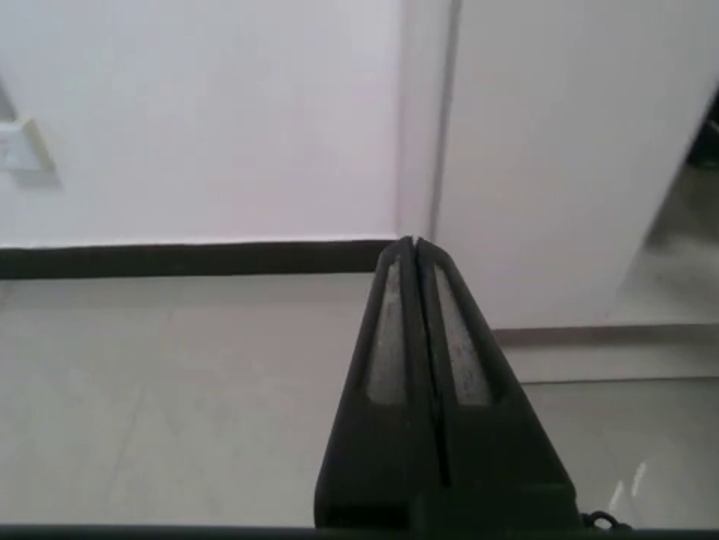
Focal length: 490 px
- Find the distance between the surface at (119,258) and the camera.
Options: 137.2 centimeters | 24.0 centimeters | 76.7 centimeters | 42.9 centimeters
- 76.7 centimeters
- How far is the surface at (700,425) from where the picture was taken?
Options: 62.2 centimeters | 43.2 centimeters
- 62.2 centimeters
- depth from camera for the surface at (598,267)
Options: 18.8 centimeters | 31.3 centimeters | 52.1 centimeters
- 52.1 centimeters
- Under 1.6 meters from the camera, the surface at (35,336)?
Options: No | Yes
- Yes
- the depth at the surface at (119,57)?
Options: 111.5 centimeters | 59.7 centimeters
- 59.7 centimeters
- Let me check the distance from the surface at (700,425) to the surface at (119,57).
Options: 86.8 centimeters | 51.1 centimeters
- 86.8 centimeters
